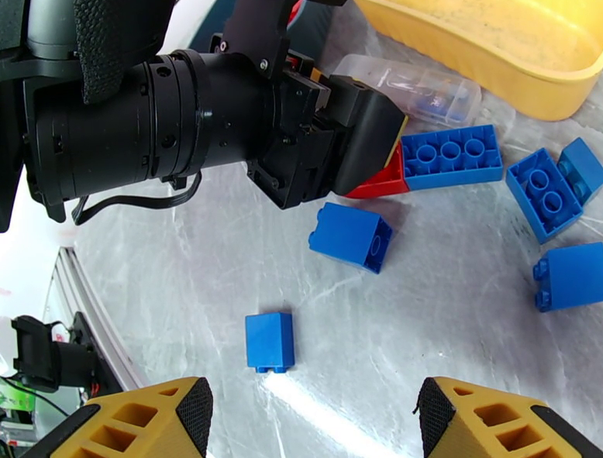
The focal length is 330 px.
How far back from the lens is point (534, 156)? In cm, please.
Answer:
~15.4 cm
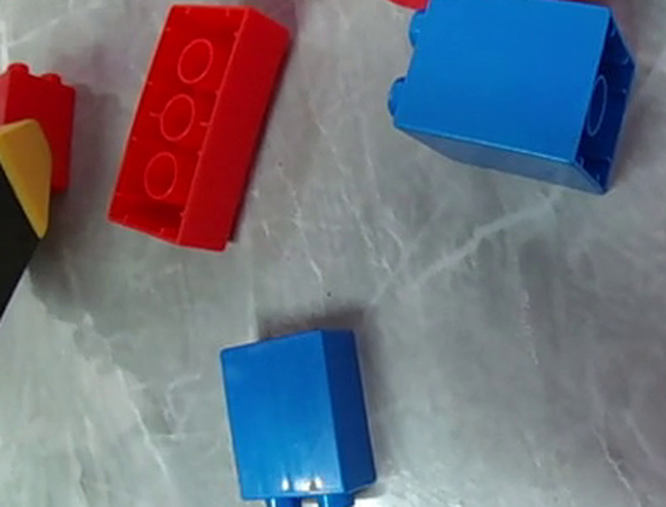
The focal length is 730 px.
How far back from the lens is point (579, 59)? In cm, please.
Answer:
~12.4 cm
